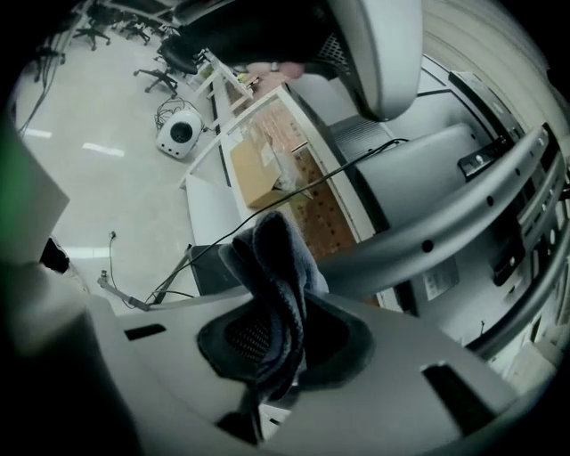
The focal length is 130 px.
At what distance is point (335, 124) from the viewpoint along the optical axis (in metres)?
0.20

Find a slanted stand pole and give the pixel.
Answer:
[445,232]

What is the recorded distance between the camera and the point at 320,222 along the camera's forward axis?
3.568 feet

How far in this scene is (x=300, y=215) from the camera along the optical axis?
1.15 metres

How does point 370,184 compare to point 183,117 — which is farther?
point 183,117

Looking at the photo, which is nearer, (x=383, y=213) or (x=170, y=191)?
(x=383, y=213)

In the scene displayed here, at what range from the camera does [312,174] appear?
1.11m

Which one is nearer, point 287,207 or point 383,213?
point 383,213

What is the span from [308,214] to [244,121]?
0.81m

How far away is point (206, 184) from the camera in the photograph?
914mm

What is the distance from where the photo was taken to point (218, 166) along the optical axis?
1.35 meters

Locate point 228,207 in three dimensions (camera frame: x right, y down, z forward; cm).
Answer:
(-48.8, -15.0, 104.4)

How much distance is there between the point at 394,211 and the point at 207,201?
1.03 metres

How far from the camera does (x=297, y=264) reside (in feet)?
0.28

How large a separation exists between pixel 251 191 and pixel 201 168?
3.224 ft

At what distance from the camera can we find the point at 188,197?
2.548ft

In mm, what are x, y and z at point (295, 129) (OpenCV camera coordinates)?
(70, -958, 1181)

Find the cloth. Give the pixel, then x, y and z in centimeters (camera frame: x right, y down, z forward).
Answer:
(276, 266), at (-0.7, 2.5, 8.0)

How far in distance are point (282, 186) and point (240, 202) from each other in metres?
0.21
